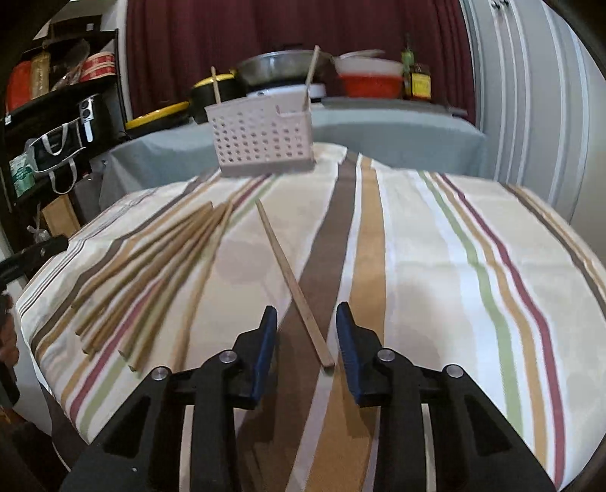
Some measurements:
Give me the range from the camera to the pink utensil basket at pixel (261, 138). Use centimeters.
approx. 35.8 centimeters
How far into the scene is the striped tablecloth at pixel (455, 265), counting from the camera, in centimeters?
approx. 16.3 centimeters
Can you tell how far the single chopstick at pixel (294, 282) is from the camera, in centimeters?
approx. 17.0 centimeters
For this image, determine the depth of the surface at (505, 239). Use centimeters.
approx. 18.1 centimeters
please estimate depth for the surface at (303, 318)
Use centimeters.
approx. 14.2 centimeters
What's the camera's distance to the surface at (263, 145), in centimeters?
approx. 36.6 centimeters
